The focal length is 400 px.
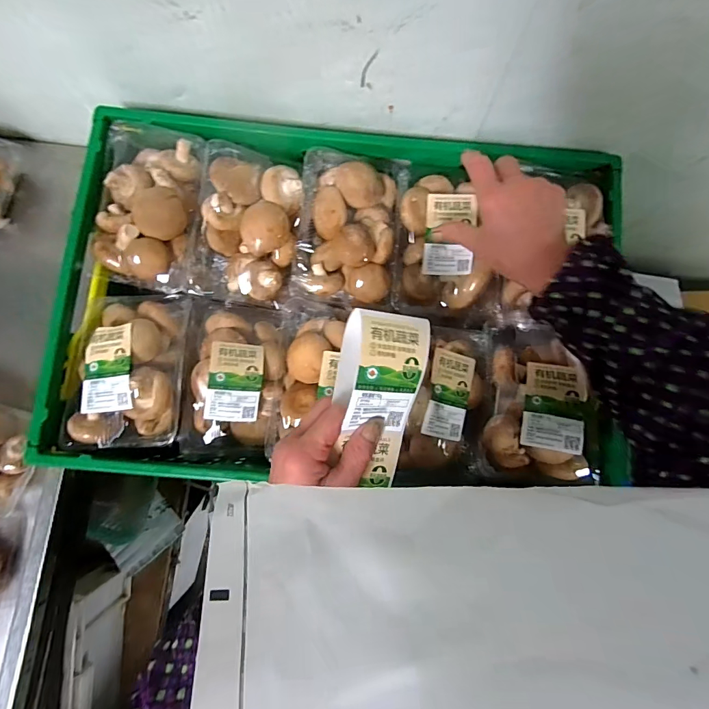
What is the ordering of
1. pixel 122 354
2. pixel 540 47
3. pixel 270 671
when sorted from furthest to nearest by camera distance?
pixel 122 354 → pixel 540 47 → pixel 270 671

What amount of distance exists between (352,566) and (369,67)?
43.8 centimetres

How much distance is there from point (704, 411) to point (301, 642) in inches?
12.45

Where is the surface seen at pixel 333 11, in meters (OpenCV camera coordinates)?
(-0.018, -0.293, 0.346)

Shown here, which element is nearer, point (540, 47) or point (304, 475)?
point (304, 475)

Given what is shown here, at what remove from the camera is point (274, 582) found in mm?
120

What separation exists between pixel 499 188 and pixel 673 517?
275mm

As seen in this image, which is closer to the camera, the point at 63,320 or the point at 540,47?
the point at 540,47

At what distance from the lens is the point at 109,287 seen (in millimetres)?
496

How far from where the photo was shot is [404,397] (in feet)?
1.03

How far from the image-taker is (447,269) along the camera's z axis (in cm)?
46.1

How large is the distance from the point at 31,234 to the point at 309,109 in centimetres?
45.3

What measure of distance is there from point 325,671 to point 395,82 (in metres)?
0.47

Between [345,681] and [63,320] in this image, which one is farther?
[63,320]

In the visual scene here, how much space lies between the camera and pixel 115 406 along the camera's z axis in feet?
1.34

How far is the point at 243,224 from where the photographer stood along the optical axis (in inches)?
17.41

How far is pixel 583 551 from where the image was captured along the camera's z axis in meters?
0.14

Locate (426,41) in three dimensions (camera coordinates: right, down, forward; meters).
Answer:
(0.064, -0.276, 0.357)

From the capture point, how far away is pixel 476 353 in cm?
45.2

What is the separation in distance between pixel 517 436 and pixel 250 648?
0.36 m

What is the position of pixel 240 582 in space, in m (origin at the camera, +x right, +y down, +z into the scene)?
(-0.033, 0.066, 0.117)

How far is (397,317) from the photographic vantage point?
308 mm

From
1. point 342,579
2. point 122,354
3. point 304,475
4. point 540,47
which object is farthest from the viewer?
point 122,354
